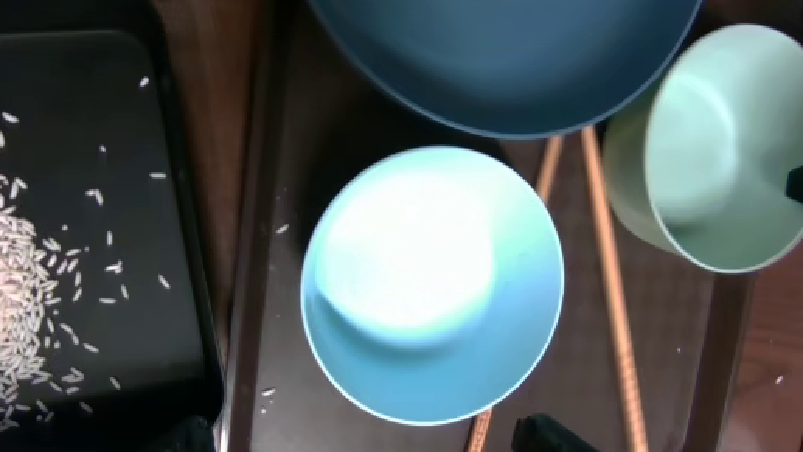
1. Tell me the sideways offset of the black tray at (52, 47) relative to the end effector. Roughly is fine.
13 centimetres left
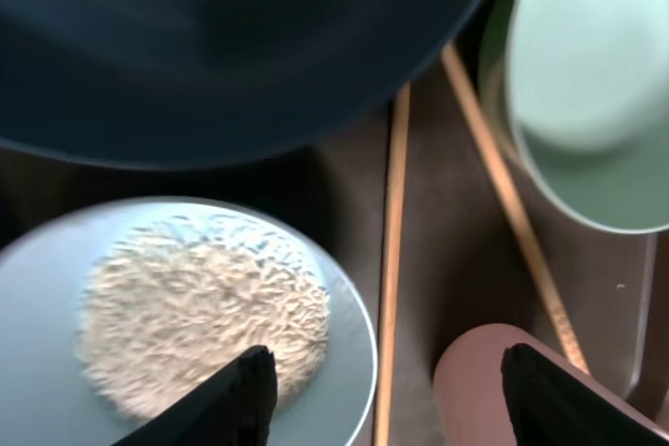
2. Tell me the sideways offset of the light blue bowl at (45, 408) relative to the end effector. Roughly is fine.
11 centimetres left
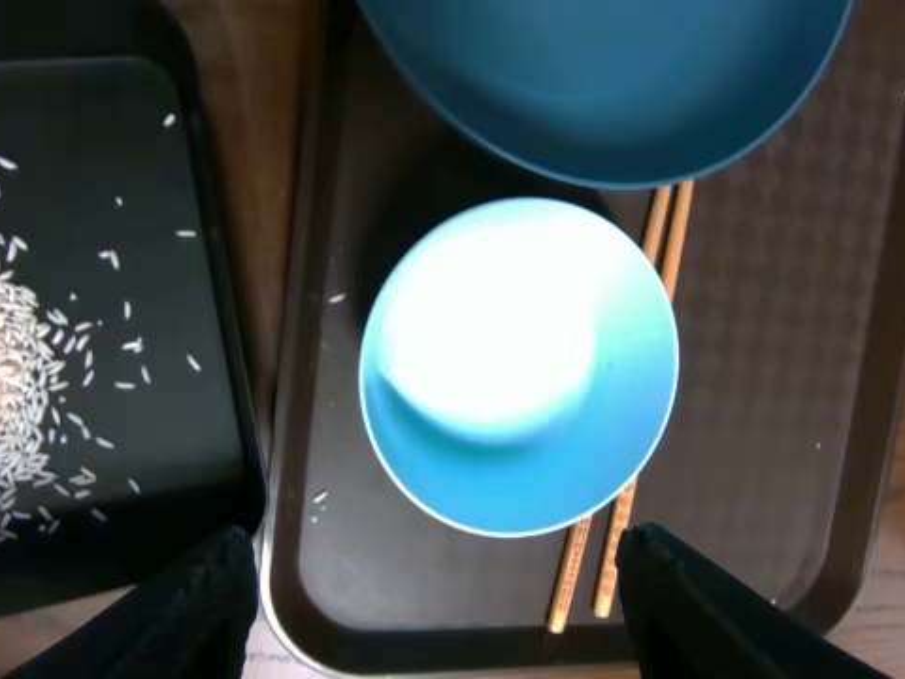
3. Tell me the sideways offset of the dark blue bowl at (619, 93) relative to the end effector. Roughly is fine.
8 centimetres right
